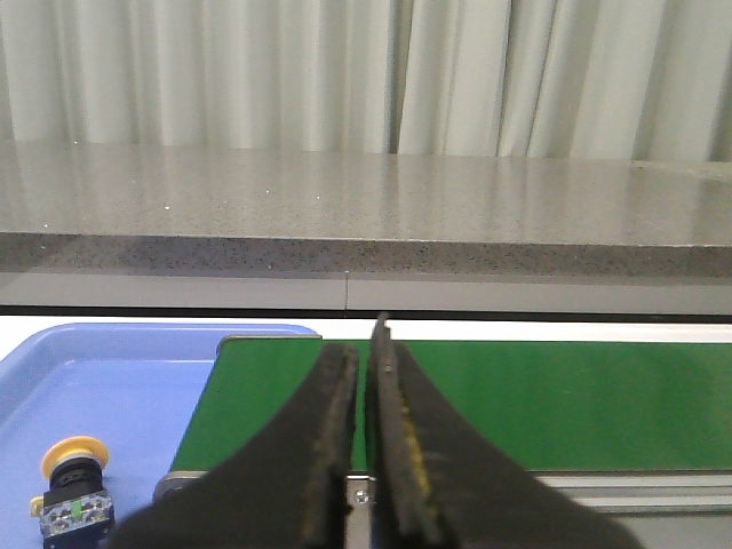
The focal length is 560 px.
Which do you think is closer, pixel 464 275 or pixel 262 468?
pixel 262 468

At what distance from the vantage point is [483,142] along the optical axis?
45.98 inches

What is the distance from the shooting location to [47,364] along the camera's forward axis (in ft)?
1.621

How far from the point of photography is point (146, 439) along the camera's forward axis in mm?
420

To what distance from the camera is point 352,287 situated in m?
0.622

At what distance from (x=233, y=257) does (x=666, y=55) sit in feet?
3.335

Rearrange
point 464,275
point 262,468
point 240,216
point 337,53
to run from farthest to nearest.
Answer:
1. point 337,53
2. point 240,216
3. point 464,275
4. point 262,468

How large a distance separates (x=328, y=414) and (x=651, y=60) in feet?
4.045

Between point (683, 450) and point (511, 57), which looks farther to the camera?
point (511, 57)

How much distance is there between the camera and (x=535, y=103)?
3.745ft

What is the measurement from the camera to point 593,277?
0.627 m

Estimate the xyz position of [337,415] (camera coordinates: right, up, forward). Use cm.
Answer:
(-0.4, -2.4, 8.2)

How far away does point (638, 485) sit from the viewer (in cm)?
30.6

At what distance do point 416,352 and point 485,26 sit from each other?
33.66 inches

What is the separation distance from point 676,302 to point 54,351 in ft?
2.127

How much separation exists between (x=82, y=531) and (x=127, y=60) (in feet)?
3.212

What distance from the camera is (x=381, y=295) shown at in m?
0.626

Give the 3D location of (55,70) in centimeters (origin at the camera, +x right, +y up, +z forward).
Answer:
(-59.4, 34.1, 107.9)

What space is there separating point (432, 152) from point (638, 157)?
43.4 cm

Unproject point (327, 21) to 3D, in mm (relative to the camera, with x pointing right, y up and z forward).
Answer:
(-75, 436, 1078)

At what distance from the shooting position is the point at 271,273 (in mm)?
611

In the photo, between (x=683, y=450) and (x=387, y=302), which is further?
(x=387, y=302)

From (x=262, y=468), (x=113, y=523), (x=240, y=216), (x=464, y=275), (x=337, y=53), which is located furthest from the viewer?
(x=337, y=53)
